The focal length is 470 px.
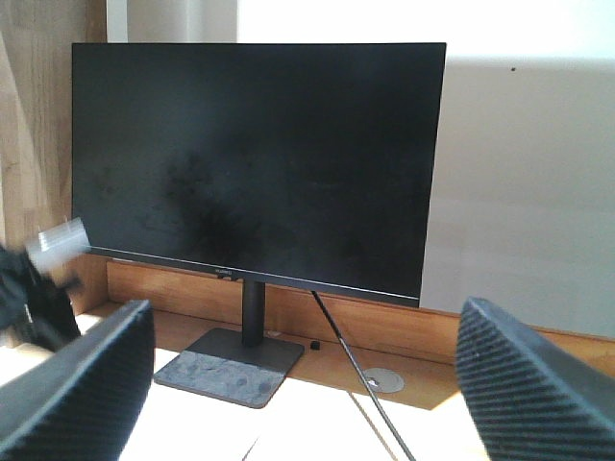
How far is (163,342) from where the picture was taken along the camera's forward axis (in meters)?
0.803

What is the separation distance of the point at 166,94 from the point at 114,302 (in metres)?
0.489

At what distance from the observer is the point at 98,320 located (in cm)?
88.4

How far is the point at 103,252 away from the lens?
75.8 centimetres

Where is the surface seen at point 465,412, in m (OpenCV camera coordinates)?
(0.212, 0.262, 0.641)

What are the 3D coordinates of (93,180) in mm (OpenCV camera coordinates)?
(-334, -58, 752)

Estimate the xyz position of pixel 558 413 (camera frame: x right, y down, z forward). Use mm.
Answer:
(42, 32, 79)

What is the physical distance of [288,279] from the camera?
0.649 metres

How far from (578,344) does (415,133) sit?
16.41 inches

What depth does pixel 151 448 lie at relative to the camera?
1.762 ft

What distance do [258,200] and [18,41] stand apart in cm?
43.5

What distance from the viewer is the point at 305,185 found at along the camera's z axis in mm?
620

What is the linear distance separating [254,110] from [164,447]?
0.419m

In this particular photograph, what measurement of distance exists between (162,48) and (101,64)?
102mm

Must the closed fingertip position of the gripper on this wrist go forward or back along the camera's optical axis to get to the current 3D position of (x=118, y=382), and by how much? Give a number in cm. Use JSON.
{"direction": "back", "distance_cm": 2.2}

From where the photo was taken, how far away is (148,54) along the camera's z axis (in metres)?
0.668

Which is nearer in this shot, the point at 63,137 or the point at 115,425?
the point at 115,425

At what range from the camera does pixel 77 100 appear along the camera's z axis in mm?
732

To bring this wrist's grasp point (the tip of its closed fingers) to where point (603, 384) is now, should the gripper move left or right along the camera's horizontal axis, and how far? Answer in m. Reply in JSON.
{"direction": "right", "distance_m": 0.050}

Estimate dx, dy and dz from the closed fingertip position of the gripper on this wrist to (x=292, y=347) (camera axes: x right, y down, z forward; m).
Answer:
(-0.023, 0.185, 0.664)

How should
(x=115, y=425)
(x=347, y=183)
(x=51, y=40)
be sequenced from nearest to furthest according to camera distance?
(x=115, y=425) → (x=347, y=183) → (x=51, y=40)

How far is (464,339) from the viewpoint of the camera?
0.117 m

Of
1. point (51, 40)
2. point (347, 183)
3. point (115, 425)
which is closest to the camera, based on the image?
point (115, 425)

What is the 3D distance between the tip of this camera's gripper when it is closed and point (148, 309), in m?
0.039

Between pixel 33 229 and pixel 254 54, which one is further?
pixel 33 229

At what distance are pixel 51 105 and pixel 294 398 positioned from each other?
1.978 feet

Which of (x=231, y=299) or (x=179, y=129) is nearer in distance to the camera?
(x=179, y=129)
